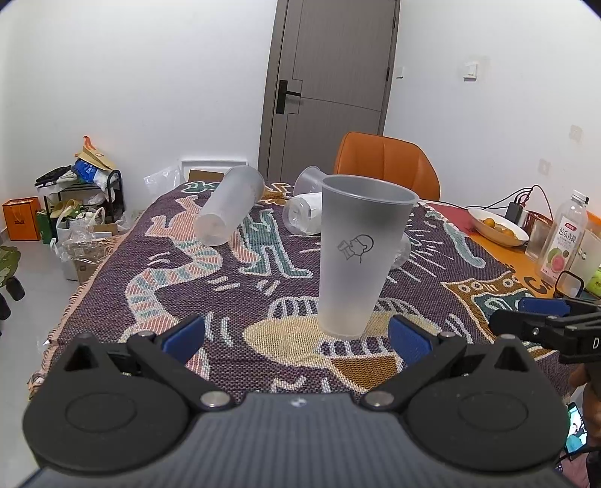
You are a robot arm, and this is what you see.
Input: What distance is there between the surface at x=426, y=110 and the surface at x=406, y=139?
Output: 0.26 m
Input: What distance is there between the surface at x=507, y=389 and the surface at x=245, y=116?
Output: 1.89 m
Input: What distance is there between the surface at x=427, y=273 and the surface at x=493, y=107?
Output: 1.05 m
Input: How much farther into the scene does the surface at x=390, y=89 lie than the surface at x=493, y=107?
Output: 0.81 m
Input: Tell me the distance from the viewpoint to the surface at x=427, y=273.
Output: 0.40 m
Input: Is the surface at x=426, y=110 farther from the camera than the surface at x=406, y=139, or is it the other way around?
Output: the surface at x=406, y=139
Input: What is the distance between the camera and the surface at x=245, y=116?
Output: 1.65 m
